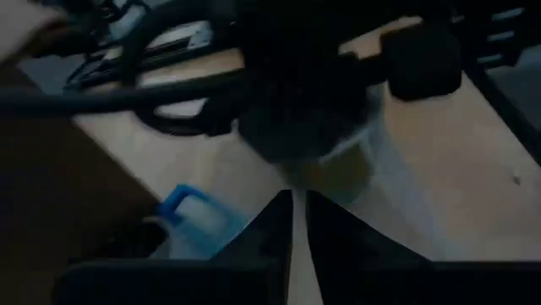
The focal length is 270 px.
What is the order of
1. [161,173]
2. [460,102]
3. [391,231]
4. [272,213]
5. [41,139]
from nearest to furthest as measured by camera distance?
[272,213]
[41,139]
[391,231]
[460,102]
[161,173]

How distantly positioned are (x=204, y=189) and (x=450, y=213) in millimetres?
270

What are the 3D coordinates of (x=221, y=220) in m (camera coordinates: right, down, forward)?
(-0.048, 0.062, 0.260)

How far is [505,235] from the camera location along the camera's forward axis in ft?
0.738

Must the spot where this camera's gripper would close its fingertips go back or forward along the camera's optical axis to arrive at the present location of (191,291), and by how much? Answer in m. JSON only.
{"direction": "back", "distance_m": 0.075}

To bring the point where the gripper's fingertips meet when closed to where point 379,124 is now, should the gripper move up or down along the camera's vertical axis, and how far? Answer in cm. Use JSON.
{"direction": "up", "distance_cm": 5.8}

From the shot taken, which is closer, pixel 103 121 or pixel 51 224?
pixel 51 224

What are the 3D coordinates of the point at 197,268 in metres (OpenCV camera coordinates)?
(-0.009, 0.014, 0.034)

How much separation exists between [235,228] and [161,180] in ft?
0.588

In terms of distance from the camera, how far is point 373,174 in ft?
0.973

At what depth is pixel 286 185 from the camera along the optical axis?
0.320 m

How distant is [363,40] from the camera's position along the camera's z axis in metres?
0.463

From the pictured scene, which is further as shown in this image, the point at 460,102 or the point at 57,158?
the point at 460,102

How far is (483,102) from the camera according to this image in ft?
1.038

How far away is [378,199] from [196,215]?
7.09 inches

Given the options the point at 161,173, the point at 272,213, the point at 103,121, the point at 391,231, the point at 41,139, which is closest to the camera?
the point at 272,213

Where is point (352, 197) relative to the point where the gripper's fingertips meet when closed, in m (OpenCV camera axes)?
(0.073, 0.025, 0.172)

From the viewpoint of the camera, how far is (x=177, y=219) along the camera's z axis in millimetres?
260

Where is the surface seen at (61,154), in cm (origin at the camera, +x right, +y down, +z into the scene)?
(-15.7, 0.0, 20.1)

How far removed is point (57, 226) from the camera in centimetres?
21.0

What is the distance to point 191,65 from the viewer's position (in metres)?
0.575

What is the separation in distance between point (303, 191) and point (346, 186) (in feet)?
0.166

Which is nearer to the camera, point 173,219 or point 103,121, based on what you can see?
point 173,219

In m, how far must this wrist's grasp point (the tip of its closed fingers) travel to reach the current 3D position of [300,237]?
0.179

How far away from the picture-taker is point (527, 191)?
241 millimetres

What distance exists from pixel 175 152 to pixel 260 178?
0.515ft

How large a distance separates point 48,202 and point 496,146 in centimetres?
40.6
